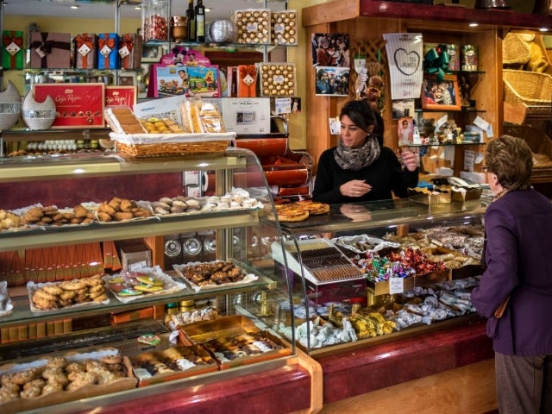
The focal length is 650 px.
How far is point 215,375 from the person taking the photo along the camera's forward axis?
8.09ft

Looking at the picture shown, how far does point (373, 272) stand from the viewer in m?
3.01

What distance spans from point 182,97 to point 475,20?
3562 mm

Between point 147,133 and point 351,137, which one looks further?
point 351,137

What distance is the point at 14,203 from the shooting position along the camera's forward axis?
2500 millimetres

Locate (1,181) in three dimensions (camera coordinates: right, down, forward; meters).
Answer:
(-0.98, -0.09, 2.34)

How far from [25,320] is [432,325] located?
179 centimetres

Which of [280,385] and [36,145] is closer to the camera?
[280,385]

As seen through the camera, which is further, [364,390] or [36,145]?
[36,145]

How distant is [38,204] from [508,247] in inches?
73.6

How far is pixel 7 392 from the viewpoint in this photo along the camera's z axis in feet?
7.15

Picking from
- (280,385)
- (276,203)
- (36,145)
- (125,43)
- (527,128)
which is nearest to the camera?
(280,385)

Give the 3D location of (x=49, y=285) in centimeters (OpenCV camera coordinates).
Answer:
(-88, 30, 253)

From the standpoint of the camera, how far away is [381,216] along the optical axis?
10.3 feet

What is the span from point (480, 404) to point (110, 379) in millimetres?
1840

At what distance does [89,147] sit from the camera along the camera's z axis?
16.8 feet

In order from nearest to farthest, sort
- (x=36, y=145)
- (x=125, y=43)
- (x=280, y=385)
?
(x=280, y=385) → (x=125, y=43) → (x=36, y=145)

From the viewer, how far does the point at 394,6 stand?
5.02m

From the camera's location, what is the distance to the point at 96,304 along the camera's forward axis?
241cm

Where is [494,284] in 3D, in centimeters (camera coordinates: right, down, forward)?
(89, 31, 261)

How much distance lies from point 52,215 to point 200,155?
2.04 feet

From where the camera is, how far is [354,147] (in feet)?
12.9

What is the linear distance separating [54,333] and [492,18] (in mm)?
4420
